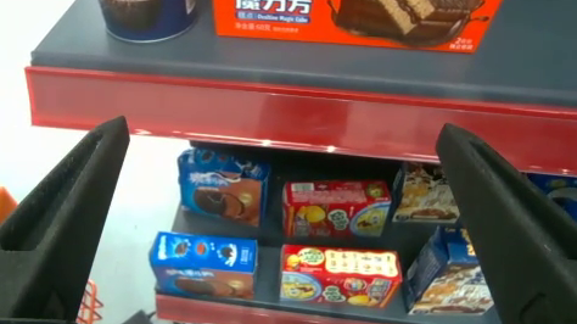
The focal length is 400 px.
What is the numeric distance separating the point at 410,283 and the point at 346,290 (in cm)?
9.3

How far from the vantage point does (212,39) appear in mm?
262

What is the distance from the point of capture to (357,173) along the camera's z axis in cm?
63.5

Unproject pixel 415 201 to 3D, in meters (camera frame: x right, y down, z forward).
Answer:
(0.191, 0.060, 0.625)

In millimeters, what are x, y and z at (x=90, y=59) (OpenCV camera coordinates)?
(-128, -67, 246)

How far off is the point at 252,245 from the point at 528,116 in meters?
0.361

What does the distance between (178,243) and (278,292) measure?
0.503 feet

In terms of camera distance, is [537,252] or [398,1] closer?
[537,252]

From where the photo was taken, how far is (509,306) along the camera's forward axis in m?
0.100

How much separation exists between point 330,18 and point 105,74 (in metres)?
0.145

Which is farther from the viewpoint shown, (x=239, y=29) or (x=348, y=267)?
(x=348, y=267)

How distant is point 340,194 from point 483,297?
0.719 ft

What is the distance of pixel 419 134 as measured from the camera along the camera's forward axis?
0.816 ft

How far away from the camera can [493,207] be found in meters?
0.106

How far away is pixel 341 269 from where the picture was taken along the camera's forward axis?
1.671ft

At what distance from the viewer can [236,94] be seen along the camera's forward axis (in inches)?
9.47

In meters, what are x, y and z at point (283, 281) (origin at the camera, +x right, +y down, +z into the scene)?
(-0.008, 0.155, 0.521)

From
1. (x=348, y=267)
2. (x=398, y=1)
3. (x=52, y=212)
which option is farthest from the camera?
(x=348, y=267)

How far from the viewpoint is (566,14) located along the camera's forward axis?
0.305 metres

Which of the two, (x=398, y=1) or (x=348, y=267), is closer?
(x=398, y=1)

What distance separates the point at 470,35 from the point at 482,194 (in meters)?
0.179

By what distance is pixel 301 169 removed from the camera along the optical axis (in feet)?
2.086

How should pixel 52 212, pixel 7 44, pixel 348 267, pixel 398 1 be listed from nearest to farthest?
1. pixel 52 212
2. pixel 398 1
3. pixel 348 267
4. pixel 7 44
